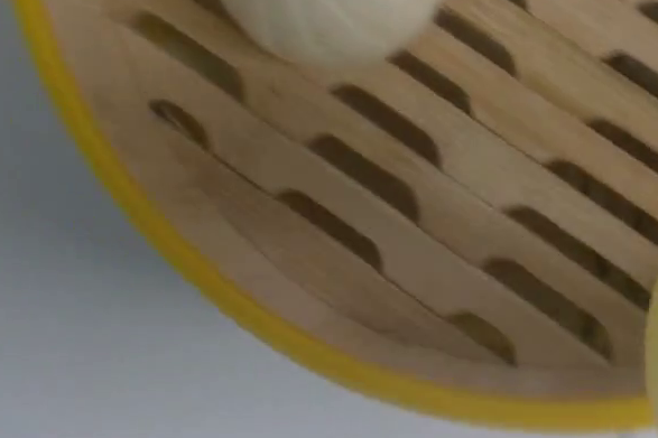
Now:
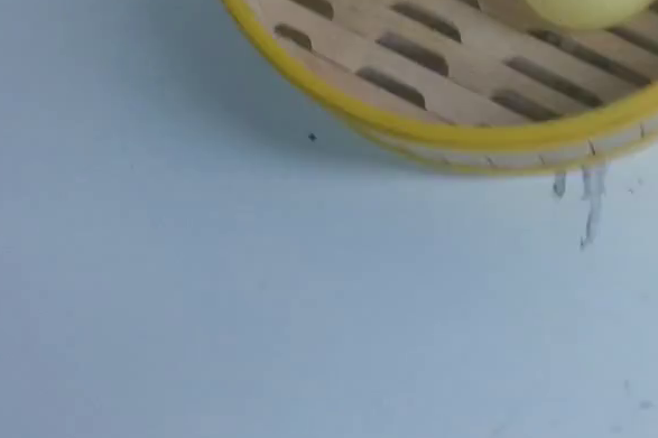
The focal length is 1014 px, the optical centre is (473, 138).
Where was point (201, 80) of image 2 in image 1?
[46, 134]
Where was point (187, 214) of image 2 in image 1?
[24, 325]
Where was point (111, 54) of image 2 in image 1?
out of view
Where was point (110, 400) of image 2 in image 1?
out of view
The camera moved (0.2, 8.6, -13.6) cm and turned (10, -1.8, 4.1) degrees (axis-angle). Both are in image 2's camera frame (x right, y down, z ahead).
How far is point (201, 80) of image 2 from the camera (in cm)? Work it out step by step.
Same point in image 1: (46, 134)
Lens distortion: small
Without the rotation = (46, 134) rotated by (-10, 1.8, -4.1) degrees = (83, 341)
Shift in y = 341 - 80 = 261 px
Pixels from centre = 341 - 138 = 203 px
Depth = (focal length × move down - pixels from centre × move ahead) / shift = (1014 × 8.6 - 203 × (-13.6)) / 261 = (8720.4 - (-2760.8)) / 261 = 11481.2 / 261 = 44.0 cm
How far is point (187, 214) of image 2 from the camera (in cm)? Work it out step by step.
Same point in image 1: (24, 325)
Lens distortion: small
Without the rotation = (24, 325) rotated by (-10, 1.8, -4.1) degrees = (61, 545)
Shift in y = 545 - 214 = 331 px
Pixels from centre = 545 - 138 = 407 px
Depth = (focal length × move down - pixels from centre × move ahead) / shift = (1014 × 8.6 - 407 × (-13.6)) / 331 = (8720.4 - (-5535.2)) / 331 = 14255.6 / 331 = 43.1 cm
